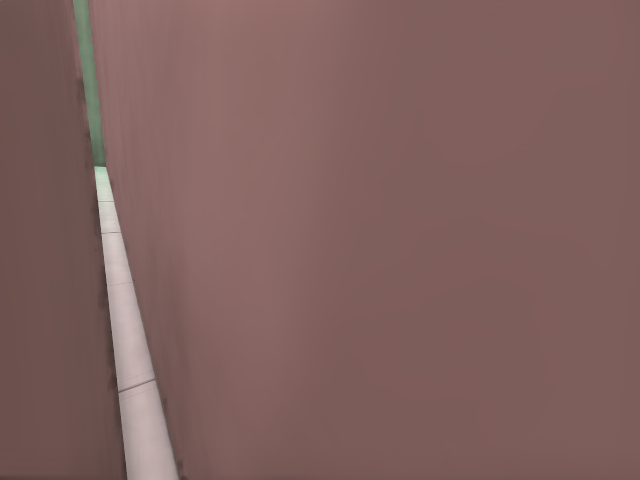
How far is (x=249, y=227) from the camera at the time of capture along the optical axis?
0.671 feet

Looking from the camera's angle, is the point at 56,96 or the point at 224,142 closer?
the point at 56,96

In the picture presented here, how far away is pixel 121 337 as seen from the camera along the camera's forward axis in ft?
3.230

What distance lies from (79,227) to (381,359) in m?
0.234

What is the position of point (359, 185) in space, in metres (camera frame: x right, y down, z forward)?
(0.017, -0.023, 0.114)

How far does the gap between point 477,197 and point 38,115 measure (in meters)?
0.151

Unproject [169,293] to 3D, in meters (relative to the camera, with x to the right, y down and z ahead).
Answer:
(-0.288, 0.102, 0.519)

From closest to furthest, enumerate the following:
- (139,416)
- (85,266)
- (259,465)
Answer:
(85,266) < (259,465) < (139,416)

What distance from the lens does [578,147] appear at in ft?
0.202

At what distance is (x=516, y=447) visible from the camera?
0.077 meters

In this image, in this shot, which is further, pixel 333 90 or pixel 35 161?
pixel 333 90

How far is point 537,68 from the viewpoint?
0.215ft

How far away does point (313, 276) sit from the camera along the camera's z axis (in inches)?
5.76

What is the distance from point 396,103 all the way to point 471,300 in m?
0.071

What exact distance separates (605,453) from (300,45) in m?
0.181

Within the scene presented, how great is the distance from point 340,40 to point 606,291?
4.84 inches

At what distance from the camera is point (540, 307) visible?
0.070 meters

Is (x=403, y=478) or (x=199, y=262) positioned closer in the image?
(x=403, y=478)

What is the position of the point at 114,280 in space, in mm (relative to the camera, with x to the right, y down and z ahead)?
(-957, 189, 1263)

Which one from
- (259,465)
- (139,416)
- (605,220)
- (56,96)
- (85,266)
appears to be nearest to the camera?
(605,220)

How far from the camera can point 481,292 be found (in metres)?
0.081

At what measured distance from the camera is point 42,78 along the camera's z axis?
0.117 meters
